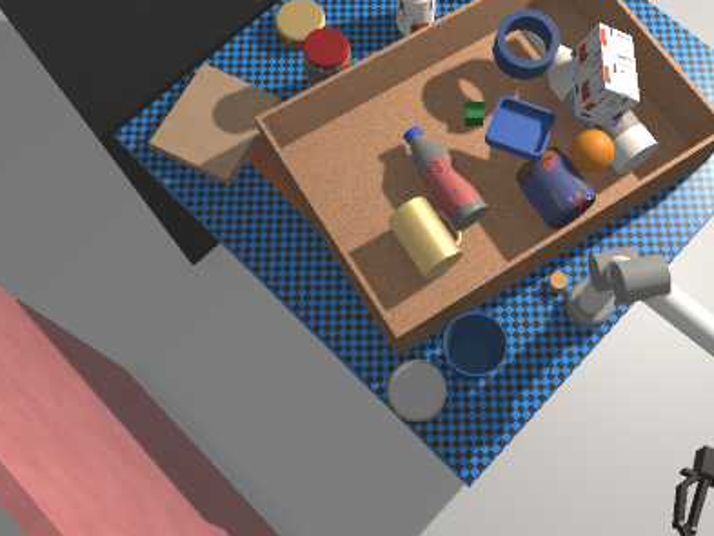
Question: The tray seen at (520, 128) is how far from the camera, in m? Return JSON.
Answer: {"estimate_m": 1.28}

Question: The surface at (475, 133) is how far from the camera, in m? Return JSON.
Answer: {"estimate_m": 1.38}

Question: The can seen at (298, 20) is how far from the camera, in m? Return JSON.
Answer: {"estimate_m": 1.42}

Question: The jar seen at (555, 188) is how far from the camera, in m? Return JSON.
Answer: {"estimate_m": 1.25}

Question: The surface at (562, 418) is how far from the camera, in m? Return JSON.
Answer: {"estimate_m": 2.07}

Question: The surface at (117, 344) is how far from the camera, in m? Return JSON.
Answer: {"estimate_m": 2.20}

